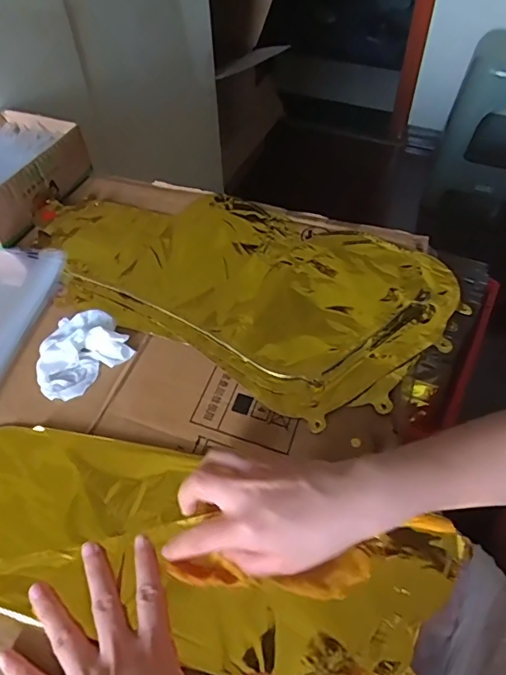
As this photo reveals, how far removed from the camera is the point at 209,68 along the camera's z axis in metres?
1.234

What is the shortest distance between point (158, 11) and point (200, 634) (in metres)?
1.220

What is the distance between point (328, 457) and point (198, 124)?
1.136 meters

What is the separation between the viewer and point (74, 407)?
455 millimetres

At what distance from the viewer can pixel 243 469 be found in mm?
357

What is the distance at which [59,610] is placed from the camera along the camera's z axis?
0.358m

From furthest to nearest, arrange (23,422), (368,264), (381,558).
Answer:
1. (368,264)
2. (23,422)
3. (381,558)

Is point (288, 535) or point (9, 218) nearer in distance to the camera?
point (288, 535)

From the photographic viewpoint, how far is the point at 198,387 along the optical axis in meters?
0.469

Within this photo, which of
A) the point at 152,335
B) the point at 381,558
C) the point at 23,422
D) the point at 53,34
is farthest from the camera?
the point at 53,34

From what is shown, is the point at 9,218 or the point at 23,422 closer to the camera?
the point at 23,422

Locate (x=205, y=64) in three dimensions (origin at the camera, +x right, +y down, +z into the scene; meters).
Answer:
(-0.122, -0.698, 1.222)

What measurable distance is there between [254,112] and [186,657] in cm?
152.1

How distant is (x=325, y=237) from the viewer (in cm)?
59.5

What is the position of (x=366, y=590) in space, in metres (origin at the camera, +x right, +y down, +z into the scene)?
(0.081, 0.180, 0.375)

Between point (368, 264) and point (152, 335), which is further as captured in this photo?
point (368, 264)

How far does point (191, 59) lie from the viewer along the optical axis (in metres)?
1.211

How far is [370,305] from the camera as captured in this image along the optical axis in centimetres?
52.0

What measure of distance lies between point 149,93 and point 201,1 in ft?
0.850

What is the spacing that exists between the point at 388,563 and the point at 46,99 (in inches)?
29.79

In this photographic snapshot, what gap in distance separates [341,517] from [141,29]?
3.972 ft

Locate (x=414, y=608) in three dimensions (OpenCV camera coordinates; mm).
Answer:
(113, 187, 365)

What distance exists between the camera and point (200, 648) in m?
0.354
